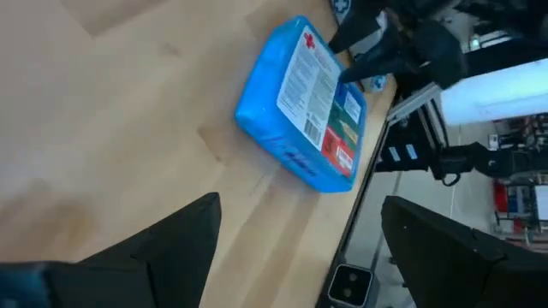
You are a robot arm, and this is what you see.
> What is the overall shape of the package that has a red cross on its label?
The package is roughly a rectangular block.
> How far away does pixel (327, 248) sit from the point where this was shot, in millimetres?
337
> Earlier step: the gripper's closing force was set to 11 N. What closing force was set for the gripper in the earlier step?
The closing force was set to 11 N.
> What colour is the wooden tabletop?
The tabletop is light brown.
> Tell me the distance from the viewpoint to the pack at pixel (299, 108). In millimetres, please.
264
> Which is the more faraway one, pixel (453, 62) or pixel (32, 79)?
pixel (453, 62)
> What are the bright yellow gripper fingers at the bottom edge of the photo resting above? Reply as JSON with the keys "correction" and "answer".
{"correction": "The gripper fingers at the bottom edge are black, not bright yellow.", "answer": "a wooden surface"}
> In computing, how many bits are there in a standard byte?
A standard byte has eight bits.
